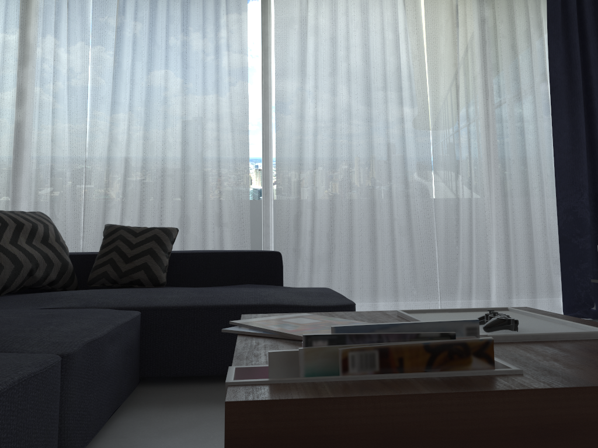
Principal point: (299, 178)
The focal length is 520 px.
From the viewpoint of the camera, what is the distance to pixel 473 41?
3.86 metres

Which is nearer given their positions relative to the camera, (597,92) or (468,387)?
(468,387)

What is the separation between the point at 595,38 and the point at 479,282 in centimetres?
206

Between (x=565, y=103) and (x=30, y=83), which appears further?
(x=565, y=103)

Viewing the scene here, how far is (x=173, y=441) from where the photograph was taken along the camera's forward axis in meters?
1.40

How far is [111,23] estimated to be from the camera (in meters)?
3.69

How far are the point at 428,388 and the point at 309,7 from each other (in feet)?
11.5

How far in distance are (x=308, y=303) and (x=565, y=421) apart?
150cm

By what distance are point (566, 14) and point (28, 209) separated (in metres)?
4.14

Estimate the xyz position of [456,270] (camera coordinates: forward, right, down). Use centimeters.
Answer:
(355, 109, 64)

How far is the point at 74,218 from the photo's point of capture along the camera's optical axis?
3.45m

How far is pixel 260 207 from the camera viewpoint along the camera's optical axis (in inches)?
145

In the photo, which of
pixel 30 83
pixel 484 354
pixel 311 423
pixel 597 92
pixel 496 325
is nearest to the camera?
pixel 311 423

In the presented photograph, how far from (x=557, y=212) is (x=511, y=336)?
10.2ft

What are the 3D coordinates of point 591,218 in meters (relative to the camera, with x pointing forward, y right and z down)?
(3.75, 2.13, 0.29)

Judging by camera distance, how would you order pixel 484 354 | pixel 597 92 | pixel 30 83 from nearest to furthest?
1. pixel 484 354
2. pixel 30 83
3. pixel 597 92

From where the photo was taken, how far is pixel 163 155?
3.55 m

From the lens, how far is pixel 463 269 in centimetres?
360

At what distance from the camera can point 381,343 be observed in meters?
0.71

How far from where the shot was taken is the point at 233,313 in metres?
2.02

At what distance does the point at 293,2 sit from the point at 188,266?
6.80ft

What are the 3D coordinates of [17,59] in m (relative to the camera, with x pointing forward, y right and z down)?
(3.54, -1.93, -0.82)
